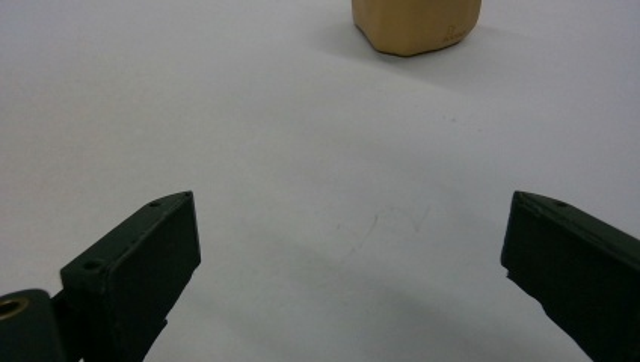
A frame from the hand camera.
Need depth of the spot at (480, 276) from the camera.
About 13.1 centimetres
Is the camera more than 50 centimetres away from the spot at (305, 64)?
No
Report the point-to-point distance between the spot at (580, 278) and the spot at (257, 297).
About 10.1 centimetres
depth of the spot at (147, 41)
About 22.9 centimetres
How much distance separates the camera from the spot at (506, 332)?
About 11.9 centimetres
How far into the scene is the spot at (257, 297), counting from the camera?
About 12.7 centimetres
